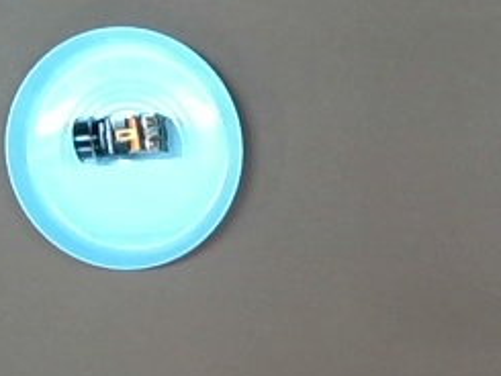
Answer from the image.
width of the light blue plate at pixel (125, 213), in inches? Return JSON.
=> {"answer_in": 7.2}
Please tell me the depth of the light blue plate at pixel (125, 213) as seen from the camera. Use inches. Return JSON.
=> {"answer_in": 24.7}
